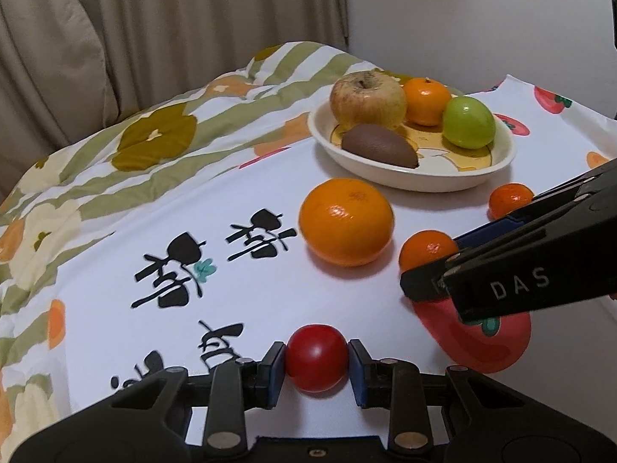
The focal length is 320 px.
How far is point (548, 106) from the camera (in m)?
0.35
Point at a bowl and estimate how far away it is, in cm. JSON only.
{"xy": [450, 176], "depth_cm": 20.2}
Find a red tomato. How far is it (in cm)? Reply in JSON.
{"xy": [316, 358], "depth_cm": 13.5}
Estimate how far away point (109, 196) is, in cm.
59.4
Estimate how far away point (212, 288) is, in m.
0.20
